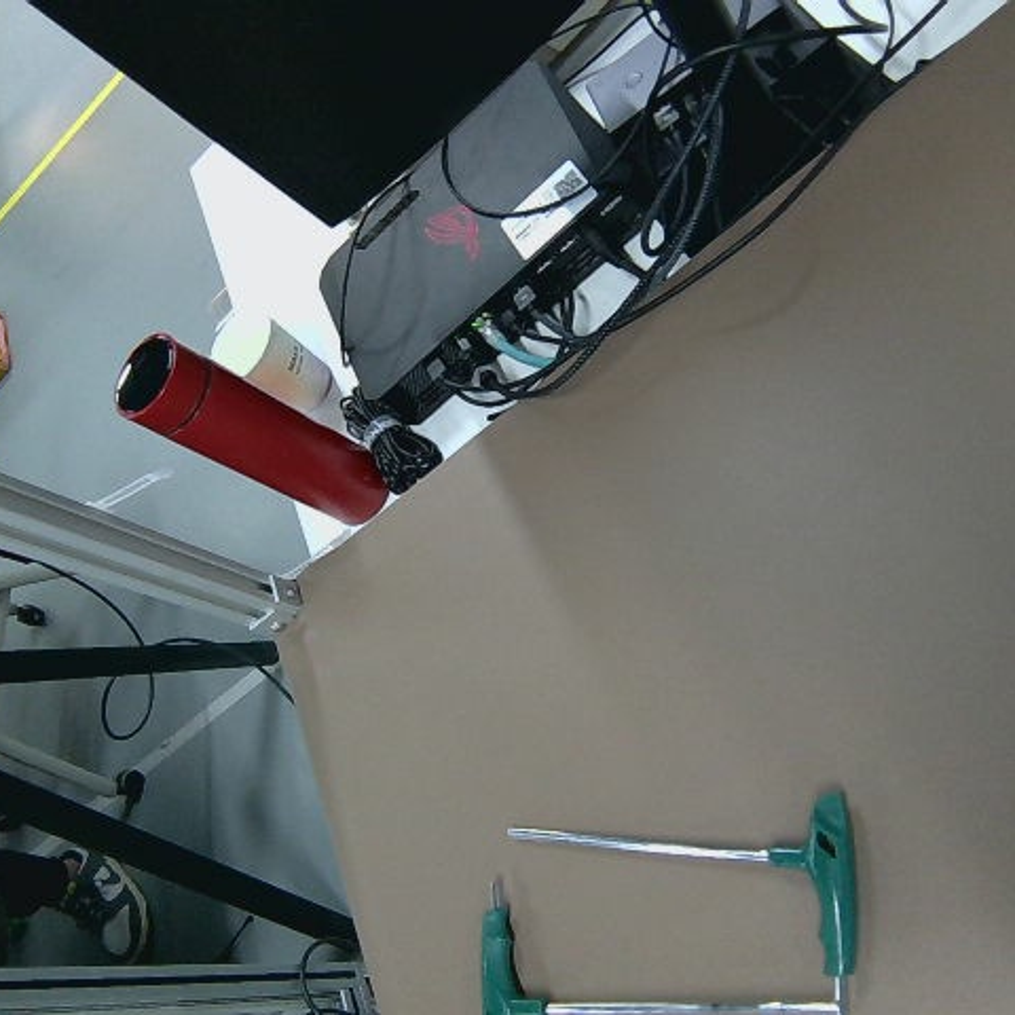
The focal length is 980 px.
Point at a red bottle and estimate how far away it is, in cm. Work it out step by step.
Location: (250, 436)
Endpoints: (235, 471), (272, 397)
Span in the image = √((272 - 235)² + (471 - 397)²) = 83 px
True span ≈ 6.0 cm
Distance from the camera = focal length · true span / span in the image = 980 · 6.0 / 83 = 70.8 cm
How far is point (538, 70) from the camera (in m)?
0.768
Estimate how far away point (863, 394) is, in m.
0.529
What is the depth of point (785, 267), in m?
0.581
